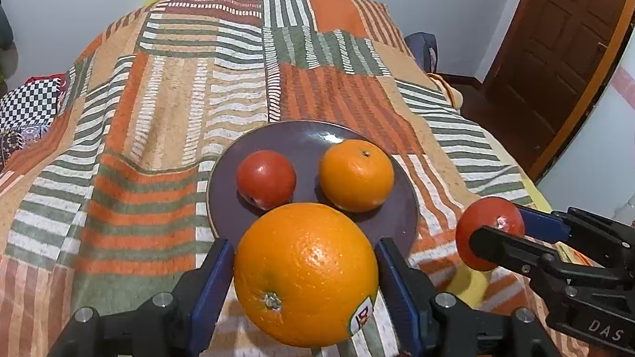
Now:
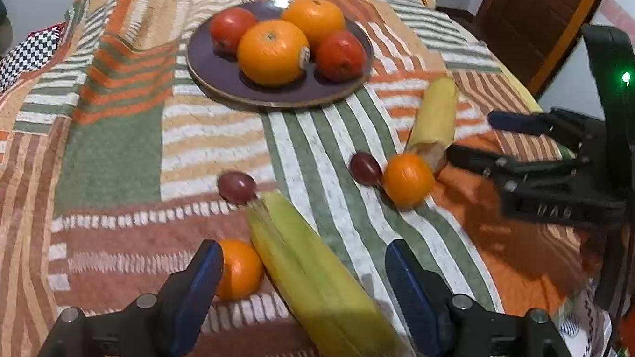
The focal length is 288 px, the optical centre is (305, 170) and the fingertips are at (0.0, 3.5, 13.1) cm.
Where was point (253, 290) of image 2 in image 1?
out of view
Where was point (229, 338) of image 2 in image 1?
out of view
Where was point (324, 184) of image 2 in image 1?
out of view
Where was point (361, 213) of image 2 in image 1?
out of view
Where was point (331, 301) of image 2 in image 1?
out of view
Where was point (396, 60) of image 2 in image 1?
[439, 214]
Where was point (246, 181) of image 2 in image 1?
out of view
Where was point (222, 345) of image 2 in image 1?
out of view
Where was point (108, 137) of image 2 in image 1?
[121, 303]
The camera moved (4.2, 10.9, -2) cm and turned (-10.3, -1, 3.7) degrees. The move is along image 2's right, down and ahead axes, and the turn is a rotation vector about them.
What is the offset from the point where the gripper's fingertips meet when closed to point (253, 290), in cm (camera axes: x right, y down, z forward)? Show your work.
Same point in image 1: out of view, so can't triangulate
Depth ~ 14.8 cm
Right of the camera ~ -2.9 cm
Down from the camera ~ 6.7 cm
Offset = (right, down, depth) - fingertips = (-2.9, 6.7, 14.8) - (0.0, 3.5, 13.1) = (-2.9, 3.2, 1.7) cm
Between the fingers? no
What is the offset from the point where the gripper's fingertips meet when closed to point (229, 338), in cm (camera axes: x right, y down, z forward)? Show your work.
Same point in image 1: out of view, so can't triangulate
Depth ~ 13.0 cm
Right of the camera ~ -4.1 cm
Down from the camera ~ 8.9 cm
Offset = (right, down, depth) - fingertips = (-4.1, 8.9, 13.0) - (0.0, 3.5, 13.1) = (-4.1, 5.4, -0.1) cm
Between the fingers? no
